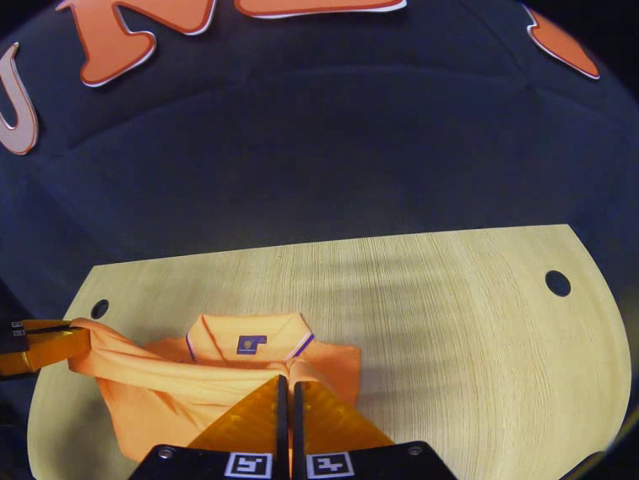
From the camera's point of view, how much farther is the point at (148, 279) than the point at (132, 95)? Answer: 235mm
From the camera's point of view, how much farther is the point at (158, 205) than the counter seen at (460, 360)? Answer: 112mm
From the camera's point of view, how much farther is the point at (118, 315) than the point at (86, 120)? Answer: 154mm
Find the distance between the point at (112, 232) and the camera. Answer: 418mm
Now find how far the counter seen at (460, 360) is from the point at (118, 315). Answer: 551mm
